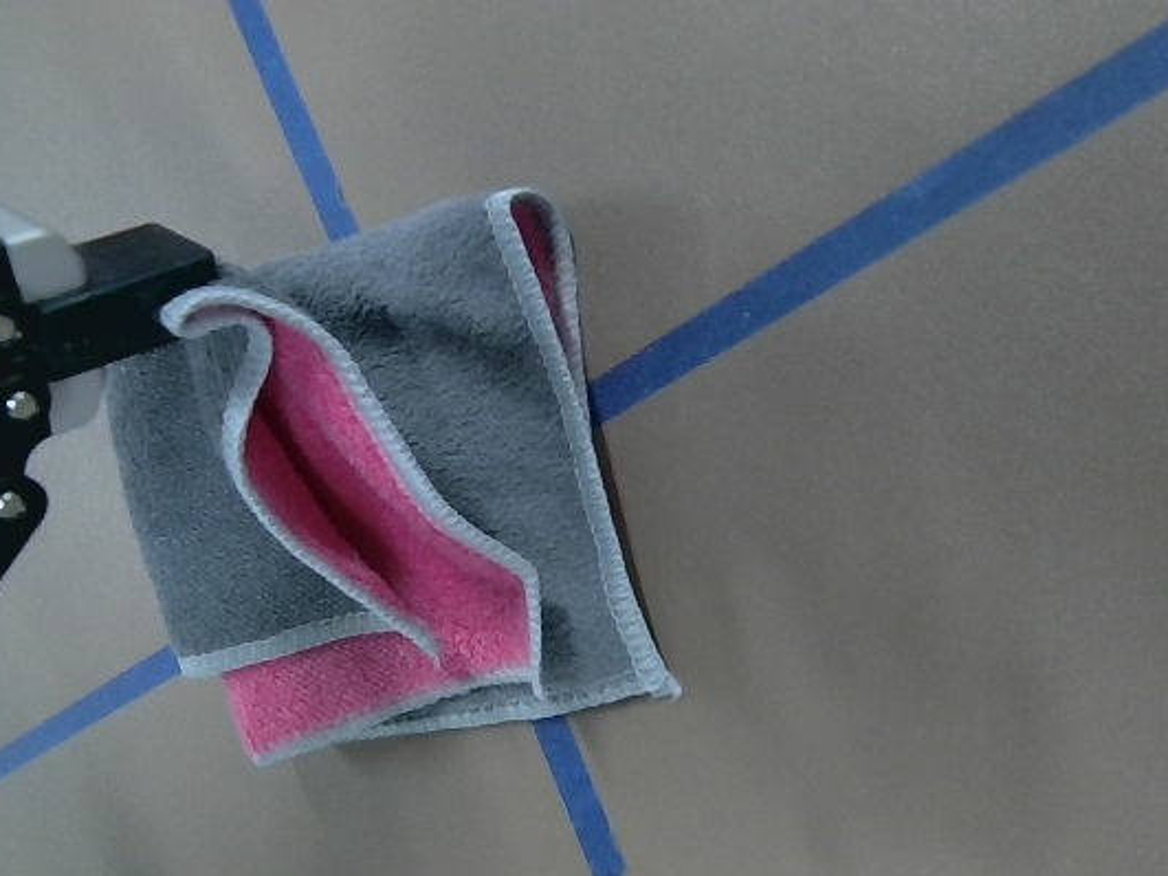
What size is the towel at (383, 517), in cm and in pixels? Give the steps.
True span: about 12.2 cm
Opposite edges: (320, 250), (434, 730)
Span in the image = sqrt((434 - 320)^2 + (730 - 250)^2) = 493 px
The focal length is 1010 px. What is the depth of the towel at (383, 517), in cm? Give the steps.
Distance from the camera = focal length * true span / span in the image = 1010 * 12.2 / 493 = 25.0 cm
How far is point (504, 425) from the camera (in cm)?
23.4
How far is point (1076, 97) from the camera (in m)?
0.178
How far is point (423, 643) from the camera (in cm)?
24.0
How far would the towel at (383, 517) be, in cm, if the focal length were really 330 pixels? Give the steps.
Distance from the camera = focal length * true span / span in the image = 330 * 12.2 / 493 = 8.2 cm
